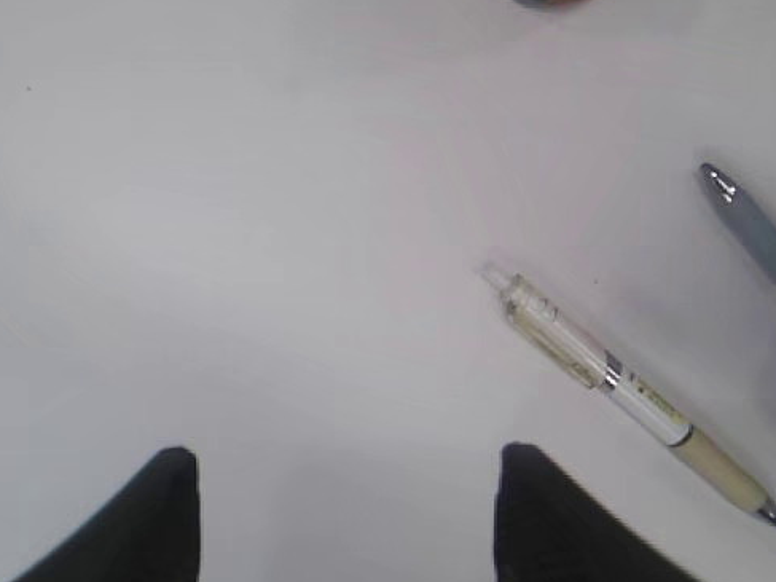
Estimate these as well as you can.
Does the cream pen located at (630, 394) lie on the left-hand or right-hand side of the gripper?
It's right for the cream pen located at (630, 394).

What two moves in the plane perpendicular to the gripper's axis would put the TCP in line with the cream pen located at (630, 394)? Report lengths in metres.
The alignment correction needed for the cream pen located at (630, 394) in gripper coordinates is 0.103 m to the right and 0.062 m down.

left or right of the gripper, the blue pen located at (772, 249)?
Looks like right.

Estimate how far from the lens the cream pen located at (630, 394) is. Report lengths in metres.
The camera is 0.283 m from the cream pen located at (630, 394).

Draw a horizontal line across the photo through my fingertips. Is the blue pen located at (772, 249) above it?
Yes.

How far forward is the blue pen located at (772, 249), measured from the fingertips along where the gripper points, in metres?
I'd say 0.179 m.

